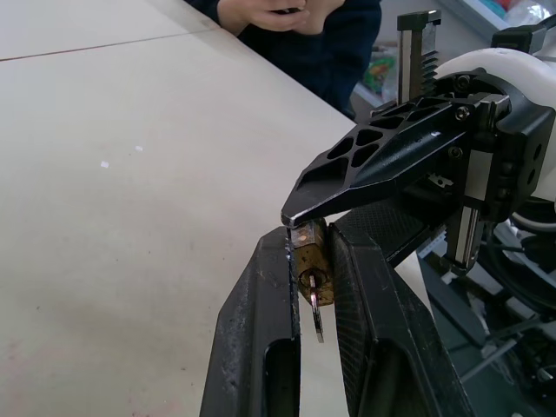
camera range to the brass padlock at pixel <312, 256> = 9.2 centimetres
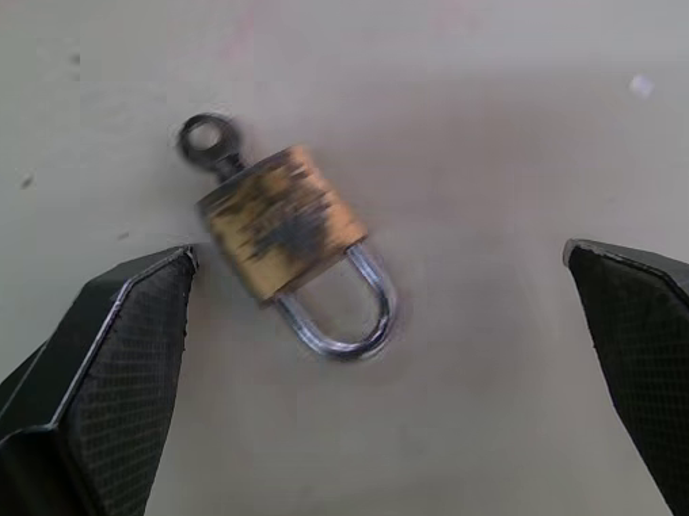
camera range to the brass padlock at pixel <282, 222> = 10.1 centimetres
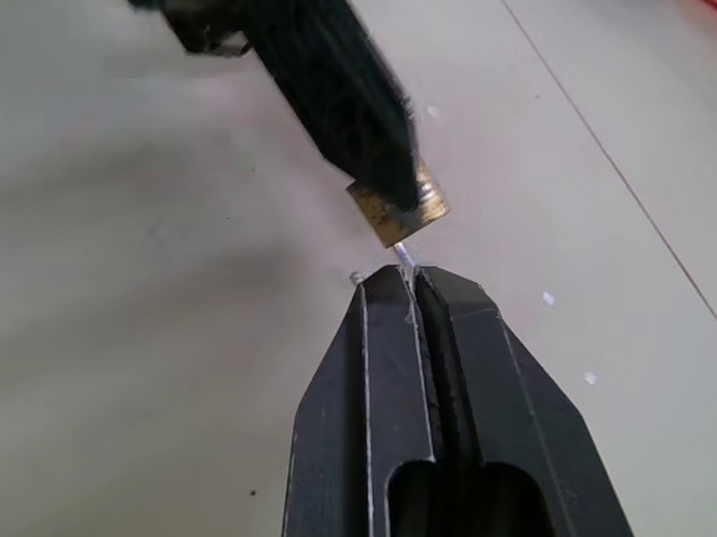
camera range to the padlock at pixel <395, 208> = 16.2 centimetres
